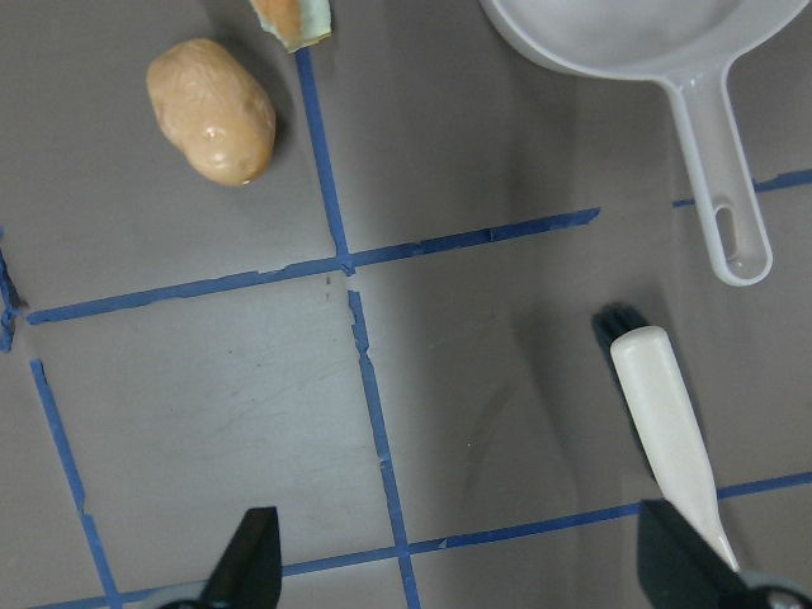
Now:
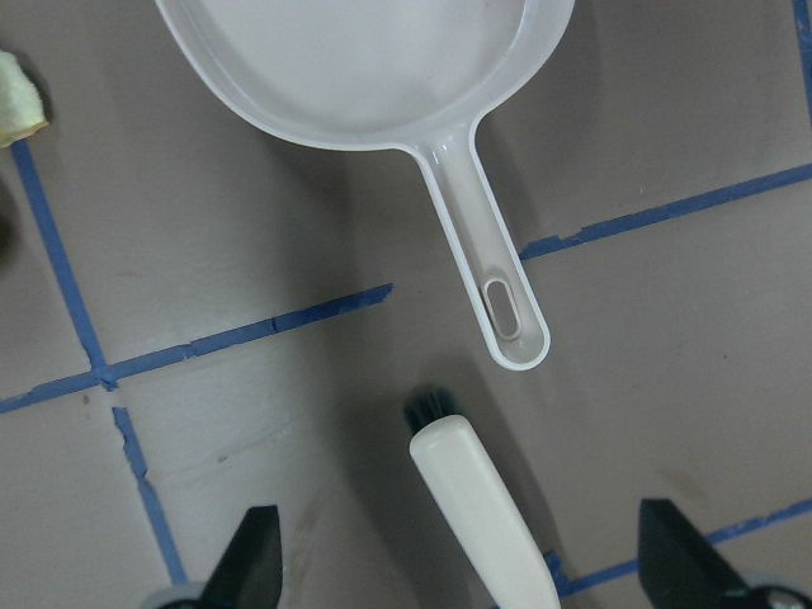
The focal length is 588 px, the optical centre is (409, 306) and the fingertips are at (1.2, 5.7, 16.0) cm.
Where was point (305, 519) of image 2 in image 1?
[492, 405]
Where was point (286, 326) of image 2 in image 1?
[501, 236]
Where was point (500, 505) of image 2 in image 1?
[681, 409]
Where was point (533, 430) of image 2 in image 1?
[703, 354]
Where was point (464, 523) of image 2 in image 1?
[647, 419]
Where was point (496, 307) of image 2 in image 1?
[722, 230]
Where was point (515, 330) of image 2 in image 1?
[734, 252]
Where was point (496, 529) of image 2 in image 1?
[674, 428]
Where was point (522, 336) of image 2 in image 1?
[740, 258]
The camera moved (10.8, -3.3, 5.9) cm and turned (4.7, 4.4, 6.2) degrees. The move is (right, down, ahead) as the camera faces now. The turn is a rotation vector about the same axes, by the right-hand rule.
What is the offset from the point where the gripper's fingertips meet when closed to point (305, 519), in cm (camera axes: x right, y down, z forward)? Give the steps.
Same point in image 1: (492, 405)
Lens distortion: small
With the camera's turn undone = (492, 405) rotated by (-4.7, -4.4, -6.2) degrees = (460, 447)
Parallax in x = 460 - 305 = 155 px
Pixels from centre = 460 - 409 = 51 px
Depth = (focal length * move right - pixels from centre * move ahead) / parallax = (588 * 10.8 - 51 * 5.9) / 155 = (6350.4 - 300.9) / 155 = 6049.5 / 155 = 39.0 cm
Right of the camera = (x - centre x) * depth / focal length = (305 - 409) * 39.0 / 588 = -6.9 cm
Down from the camera = (y - centre y) * depth / focal length = (519 - 306) * 39.0 / 588 = 14.1 cm
Offset = (right, down, depth) - fingertips = (-6.9, 14.1, 39.0) - (1.2, 5.7, 16.0) = (-8.1, 8.4, 23.0) cm
Is that point where the fingertips would close? no
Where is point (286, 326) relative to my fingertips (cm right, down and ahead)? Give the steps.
Same point in image 1: (501, 236)
Lens distortion: small
With the camera's turn undone = (501, 236) rotated by (-4.7, -4.4, -6.2) degrees = (449, 278)
Parallax in x = 449 - 286 = 163 px
Pixels from centre = 449 - 409 = 40 px
Depth = (focal length * move right - pixels from centre * move ahead) / parallax = (588 * 10.8 - 40 * 5.9) / 163 = (6350.4 - 236) / 163 = 6114.4 / 163 = 37.5 cm
Right of the camera = (x - centre x) * depth / focal length = (286 - 409) * 37.5 / 588 = -7.8 cm
Down from the camera = (y - centre y) * depth / focal length = (326 - 306) * 37.5 / 588 = 1.3 cm
Offset = (right, down, depth) - fingertips = (-7.8, 1.3, 37.5) - (1.2, 5.7, 16.0) = (-9.0, -4.4, 21.5) cm
Is that point where the fingertips would close? no
